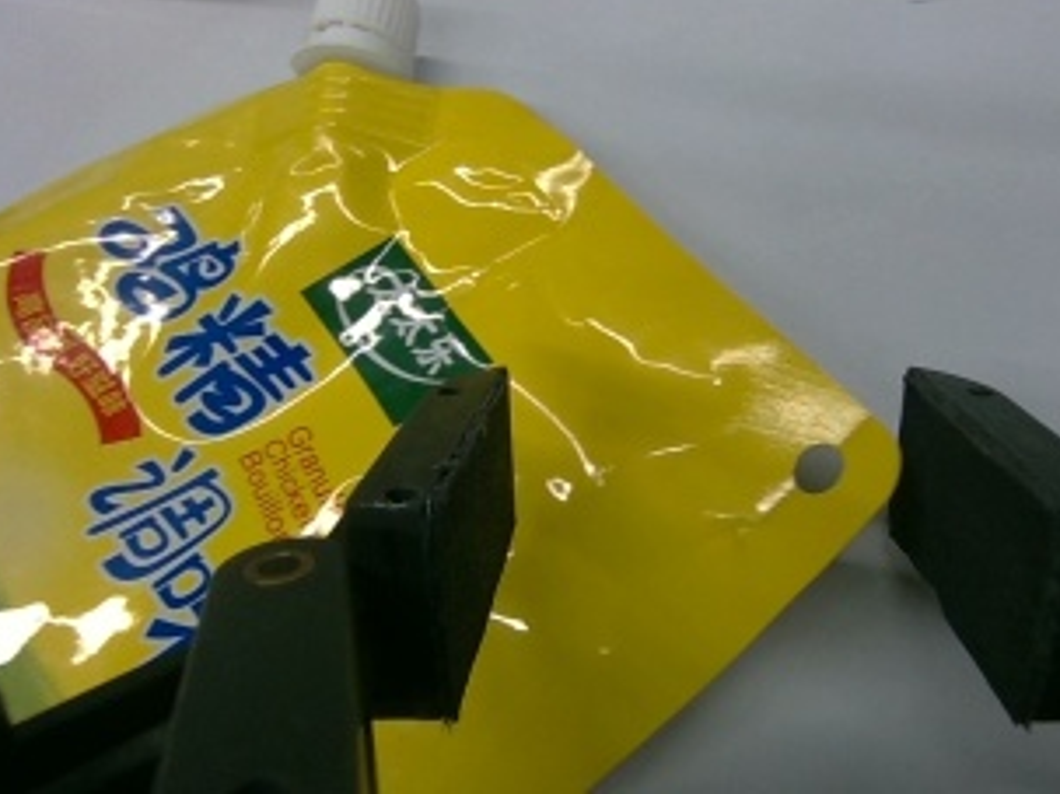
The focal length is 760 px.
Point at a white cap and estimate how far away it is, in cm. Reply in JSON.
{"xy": [365, 26], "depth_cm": 13.9}
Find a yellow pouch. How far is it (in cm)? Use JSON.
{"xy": [183, 330], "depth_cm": 12.8}
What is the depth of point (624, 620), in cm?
10.3
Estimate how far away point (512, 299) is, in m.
0.126
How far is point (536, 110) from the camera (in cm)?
15.3
